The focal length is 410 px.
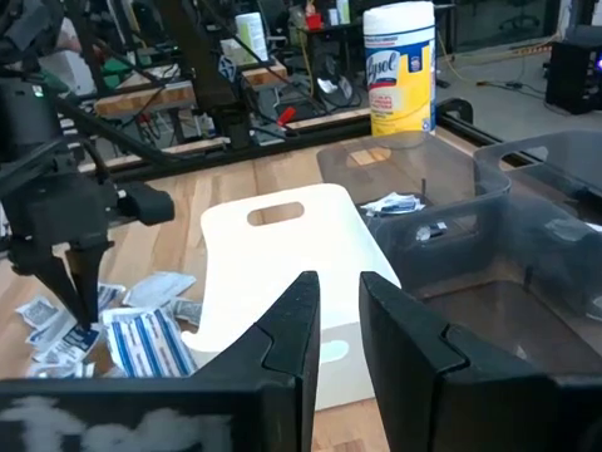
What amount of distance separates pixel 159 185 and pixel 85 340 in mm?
388

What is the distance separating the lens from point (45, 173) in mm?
307

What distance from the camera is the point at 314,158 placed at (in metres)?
0.705

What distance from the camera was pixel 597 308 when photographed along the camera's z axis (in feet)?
0.938

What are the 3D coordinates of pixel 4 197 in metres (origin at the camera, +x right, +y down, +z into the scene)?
(-0.215, -0.020, 0.296)

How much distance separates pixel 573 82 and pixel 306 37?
91.73 inches

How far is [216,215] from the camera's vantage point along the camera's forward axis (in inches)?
15.47

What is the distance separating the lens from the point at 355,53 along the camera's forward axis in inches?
158.58

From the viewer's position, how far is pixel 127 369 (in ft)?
1.047

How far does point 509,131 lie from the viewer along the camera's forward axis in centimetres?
290.3

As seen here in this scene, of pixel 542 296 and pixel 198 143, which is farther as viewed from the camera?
pixel 198 143

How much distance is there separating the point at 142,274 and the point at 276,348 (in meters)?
0.447

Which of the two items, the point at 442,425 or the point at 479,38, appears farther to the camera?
the point at 479,38

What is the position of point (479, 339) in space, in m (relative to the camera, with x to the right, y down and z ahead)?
(0.031, 0.020, 0.070)

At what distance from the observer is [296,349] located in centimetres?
6.6

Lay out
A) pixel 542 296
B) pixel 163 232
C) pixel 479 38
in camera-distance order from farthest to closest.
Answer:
1. pixel 479 38
2. pixel 163 232
3. pixel 542 296

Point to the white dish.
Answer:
(285, 271)

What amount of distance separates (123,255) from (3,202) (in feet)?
0.733
